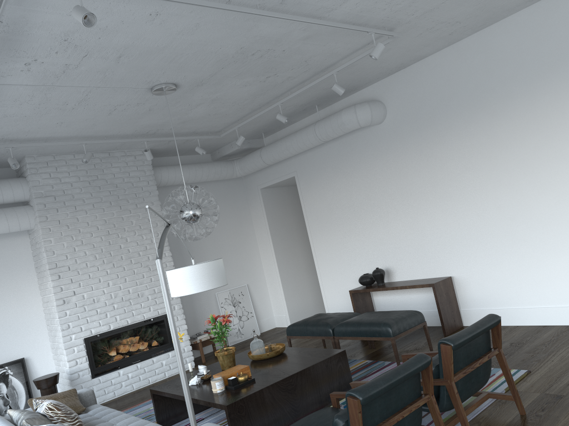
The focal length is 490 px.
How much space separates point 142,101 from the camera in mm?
5116

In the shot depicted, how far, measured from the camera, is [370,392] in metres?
2.43

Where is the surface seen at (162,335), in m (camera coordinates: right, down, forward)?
(-1.69, 1.69, 6.81)

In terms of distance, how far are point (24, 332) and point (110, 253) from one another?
1436 mm

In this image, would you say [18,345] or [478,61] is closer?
[478,61]

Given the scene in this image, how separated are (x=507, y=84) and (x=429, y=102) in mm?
937

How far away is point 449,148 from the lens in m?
5.77

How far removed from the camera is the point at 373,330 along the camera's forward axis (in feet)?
16.5

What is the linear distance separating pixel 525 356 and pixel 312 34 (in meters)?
3.45

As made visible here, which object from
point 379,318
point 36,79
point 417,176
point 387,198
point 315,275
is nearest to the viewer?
point 36,79

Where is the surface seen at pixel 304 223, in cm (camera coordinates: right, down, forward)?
(36, 19, 908)

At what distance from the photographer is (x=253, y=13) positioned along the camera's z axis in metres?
3.58

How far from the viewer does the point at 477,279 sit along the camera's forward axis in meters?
5.73

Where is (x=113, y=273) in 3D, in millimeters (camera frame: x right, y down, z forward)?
(-2268, 808, 6540)

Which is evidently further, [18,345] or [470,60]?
[18,345]

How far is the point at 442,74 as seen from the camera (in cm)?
571

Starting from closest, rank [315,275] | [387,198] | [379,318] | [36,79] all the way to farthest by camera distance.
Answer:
[36,79]
[379,318]
[387,198]
[315,275]

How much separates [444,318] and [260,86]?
3.38 m

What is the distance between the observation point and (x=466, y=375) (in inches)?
124

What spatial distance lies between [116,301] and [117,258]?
0.57 metres

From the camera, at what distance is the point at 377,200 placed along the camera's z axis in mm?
6669

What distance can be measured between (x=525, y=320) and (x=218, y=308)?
462 cm

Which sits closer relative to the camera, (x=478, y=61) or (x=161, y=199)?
(x=478, y=61)
